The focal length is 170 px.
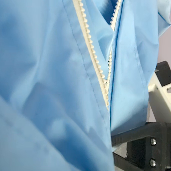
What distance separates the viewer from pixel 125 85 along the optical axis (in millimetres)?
173

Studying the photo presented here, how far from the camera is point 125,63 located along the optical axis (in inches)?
6.82

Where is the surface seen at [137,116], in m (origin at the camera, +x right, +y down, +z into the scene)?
(0.058, 0.033, 0.183)

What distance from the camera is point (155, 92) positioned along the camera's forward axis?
19.4 centimetres

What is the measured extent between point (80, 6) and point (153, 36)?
130 millimetres

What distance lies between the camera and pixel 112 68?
0.530 ft

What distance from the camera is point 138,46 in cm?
19.4

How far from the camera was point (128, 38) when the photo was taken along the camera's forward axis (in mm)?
176

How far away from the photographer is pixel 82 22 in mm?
107

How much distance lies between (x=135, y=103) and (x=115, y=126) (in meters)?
0.04

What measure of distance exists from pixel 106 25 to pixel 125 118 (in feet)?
0.29

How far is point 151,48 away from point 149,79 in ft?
0.12

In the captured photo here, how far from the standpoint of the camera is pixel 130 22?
0.18 m

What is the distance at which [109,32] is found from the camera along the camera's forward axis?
5.74 inches

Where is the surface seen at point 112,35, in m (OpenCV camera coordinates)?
(0.024, -0.041, 0.149)

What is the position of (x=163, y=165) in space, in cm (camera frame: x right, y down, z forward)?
(7.3, 7.0, 15.1)
